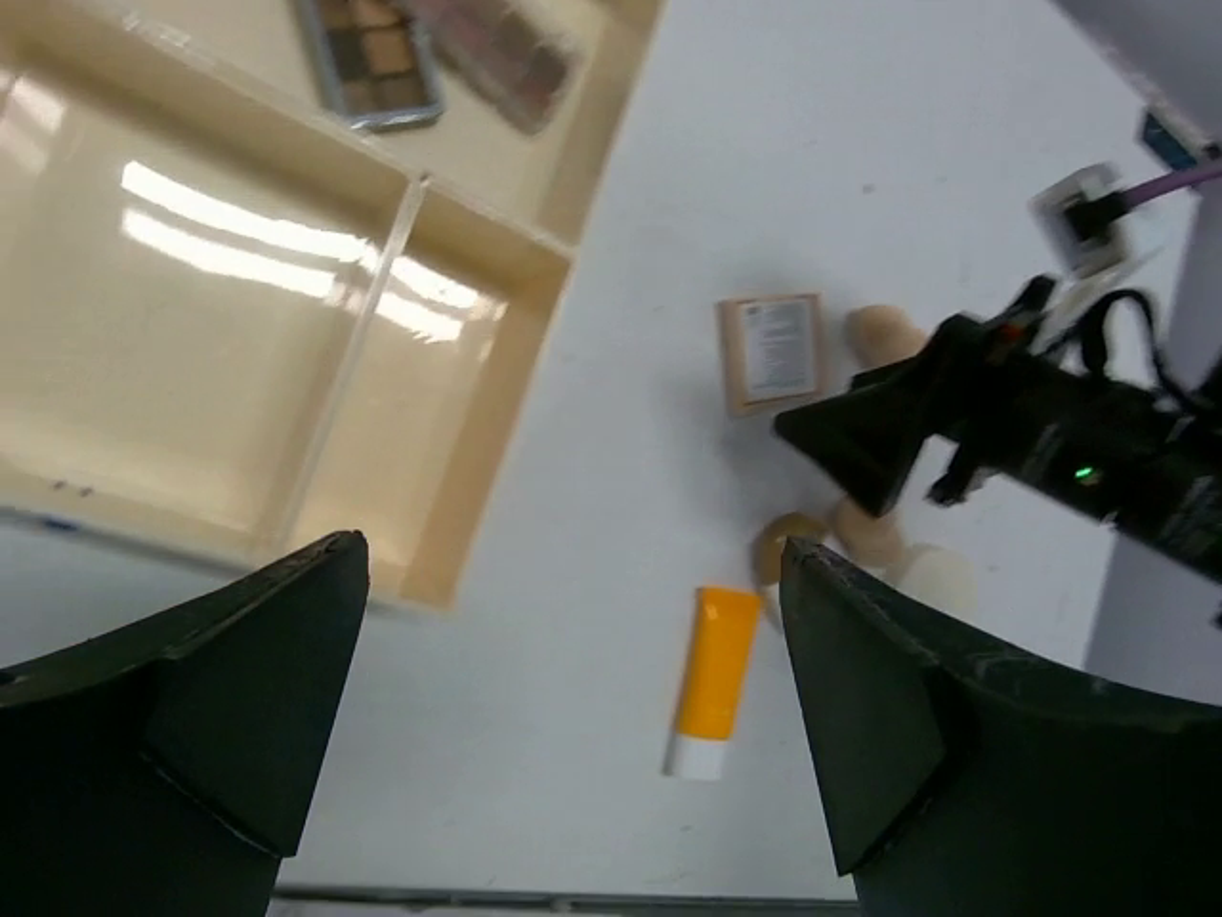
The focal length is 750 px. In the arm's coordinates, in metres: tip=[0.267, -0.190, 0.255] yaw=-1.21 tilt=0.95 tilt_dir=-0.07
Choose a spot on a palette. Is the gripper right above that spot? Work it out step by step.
Palette: pixel (375, 62)
Going straight down, the gripper lands at: (337, 475)
Gap right in the picture ≈ 0.016 m
Gap up in the picture ≈ 0.190 m
Picture right, in the arm's axes = (cos(yaw), sin(yaw)) = (cos(-1.21), sin(-1.21)) = (0.353, -0.936)
Picture up, in the arm's axes = (-sin(yaw), cos(yaw)) = (0.936, 0.353)
Move = gap right · picture right + gap up · picture up = 0.016 · (0.353, -0.936) + 0.190 · (0.936, 0.353) = (0.183, 0.052) m
New position = tip + move = (0.267, -0.190) + (0.183, 0.052) = (0.450, -0.138) m
Distance to move = √(0.183² + 0.052²) = 0.190 m
Lined up (within 0.02 m)? 0.190 ≥ 0.02, so no
